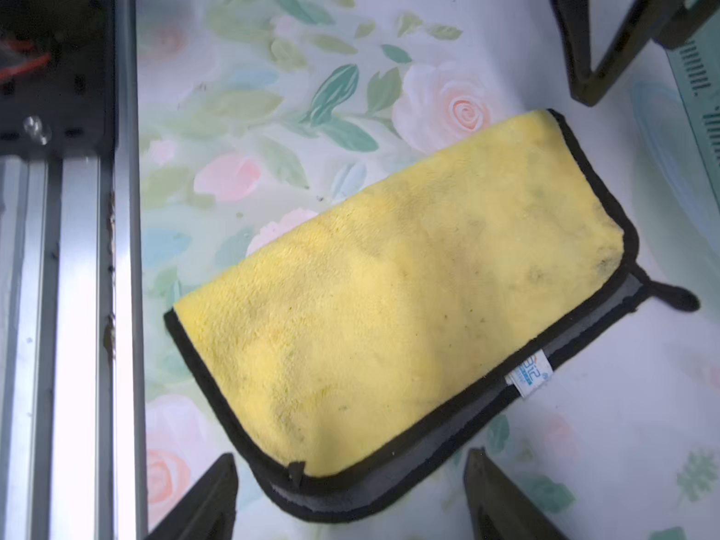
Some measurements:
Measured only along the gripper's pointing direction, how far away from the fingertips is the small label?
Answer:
approximately 89 millimetres
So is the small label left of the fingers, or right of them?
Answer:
right
